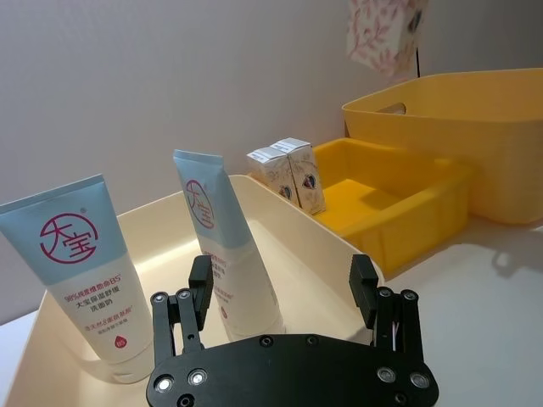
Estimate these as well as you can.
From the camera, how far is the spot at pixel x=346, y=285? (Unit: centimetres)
~28.2 centimetres
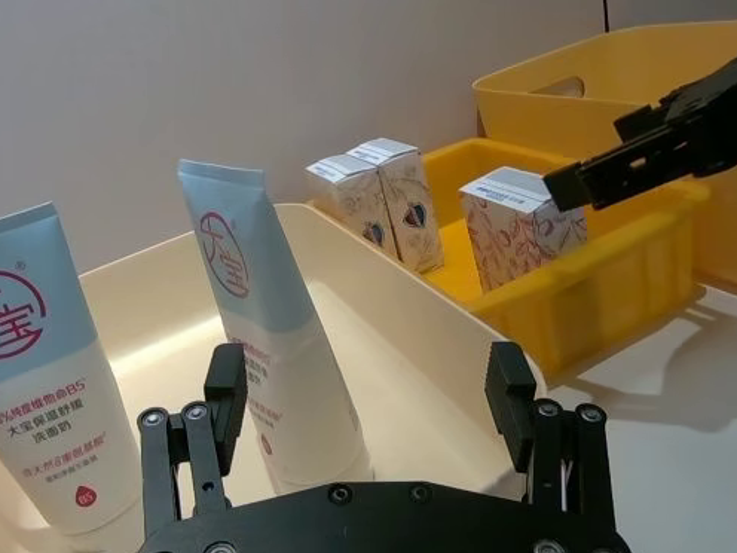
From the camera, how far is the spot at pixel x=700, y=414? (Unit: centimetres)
~29.3 centimetres
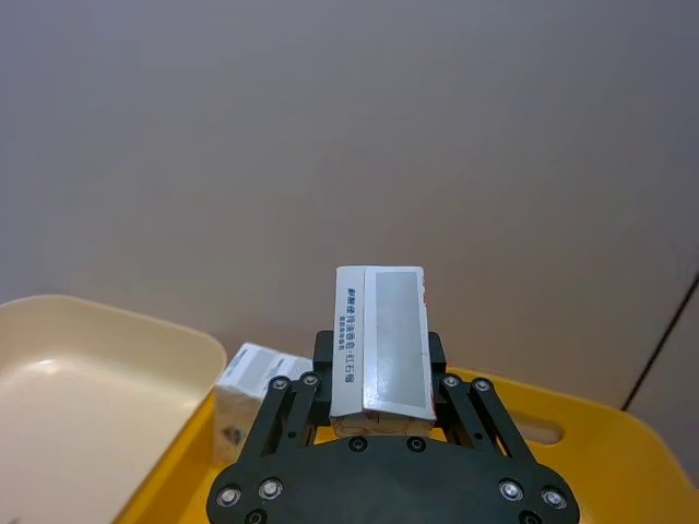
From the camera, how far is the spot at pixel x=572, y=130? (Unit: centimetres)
~29.7 centimetres
